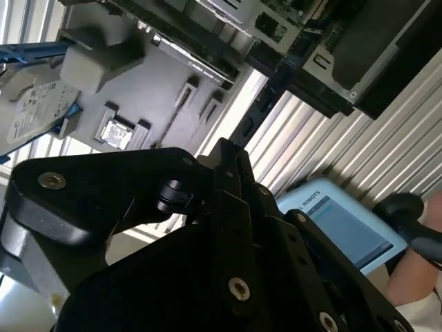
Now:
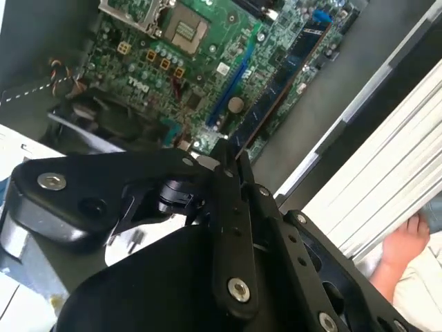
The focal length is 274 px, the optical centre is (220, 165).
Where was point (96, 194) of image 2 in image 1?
on the gripper
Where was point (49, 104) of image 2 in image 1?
out of view
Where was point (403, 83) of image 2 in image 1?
out of view
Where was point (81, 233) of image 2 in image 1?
on the gripper
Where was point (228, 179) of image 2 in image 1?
on the gripper
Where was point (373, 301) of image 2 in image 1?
on the gripper
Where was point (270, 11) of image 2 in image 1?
out of view
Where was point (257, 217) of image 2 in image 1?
on the gripper
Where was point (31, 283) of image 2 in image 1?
on the gripper
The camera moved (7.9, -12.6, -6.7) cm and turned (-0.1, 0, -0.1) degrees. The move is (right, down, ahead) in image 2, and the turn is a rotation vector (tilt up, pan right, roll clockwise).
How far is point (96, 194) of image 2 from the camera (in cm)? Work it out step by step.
Match in image 1: it moves with the camera, so can't triangulate
Estimated depth ≈ 7.5 cm
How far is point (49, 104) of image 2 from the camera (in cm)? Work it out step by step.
Match in image 1: out of view, so can't triangulate
Estimated depth ≈ 26.3 cm
